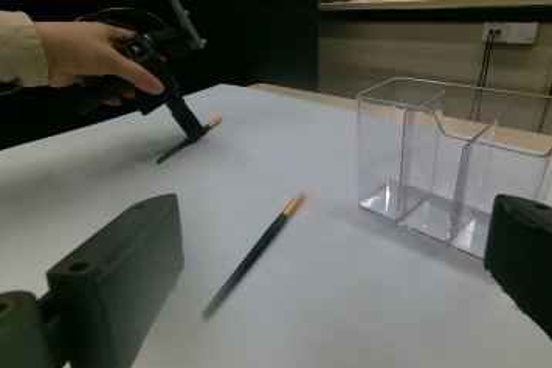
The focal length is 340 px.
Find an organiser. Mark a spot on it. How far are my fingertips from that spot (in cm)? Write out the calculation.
Where the fingertips would meet: pixel (328, 205), depth ~ 11.2 cm
Organiser: pixel (458, 143), depth ~ 20.7 cm
Forward = object depth - fingertip depth = 20.7 - 11.2 = 9.5 cm
Right of the fingertips ~ 8.7 cm
Down from the fingertips ~ -3.2 cm
Straight-line distance = sqrt(forward**2 + right**2 + down**2) = sqrt(9.5**2 + 8.7**2 + (-3.2)**2) = 13.3 cm
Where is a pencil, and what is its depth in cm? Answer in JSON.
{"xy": [273, 229], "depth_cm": 27.2}
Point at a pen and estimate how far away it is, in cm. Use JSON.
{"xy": [216, 120], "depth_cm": 49.9}
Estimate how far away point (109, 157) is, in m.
0.434
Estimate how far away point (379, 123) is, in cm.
24.5
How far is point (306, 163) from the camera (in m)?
0.379
